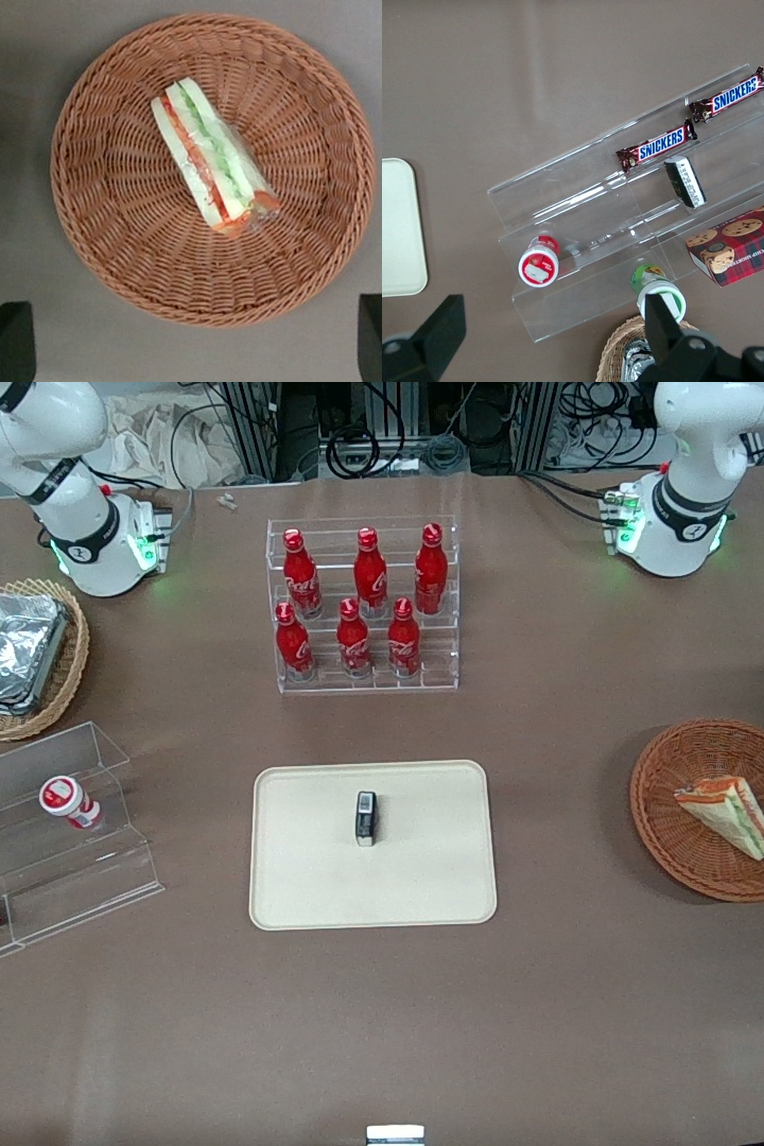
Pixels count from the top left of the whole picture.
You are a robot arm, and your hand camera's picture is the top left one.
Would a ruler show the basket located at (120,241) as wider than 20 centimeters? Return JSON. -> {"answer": true}
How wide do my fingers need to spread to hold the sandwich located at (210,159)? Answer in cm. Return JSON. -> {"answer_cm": 5.5}
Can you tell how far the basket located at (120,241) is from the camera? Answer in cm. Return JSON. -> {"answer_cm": 54.4}
